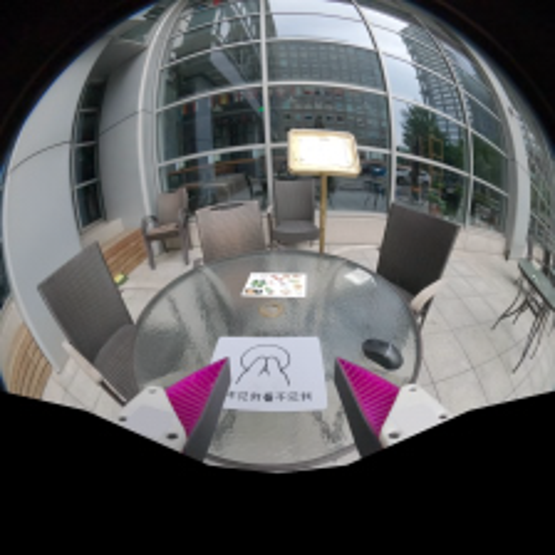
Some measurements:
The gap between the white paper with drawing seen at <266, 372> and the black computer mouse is 3.9 in.
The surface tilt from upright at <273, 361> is 90°.
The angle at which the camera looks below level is 30°.
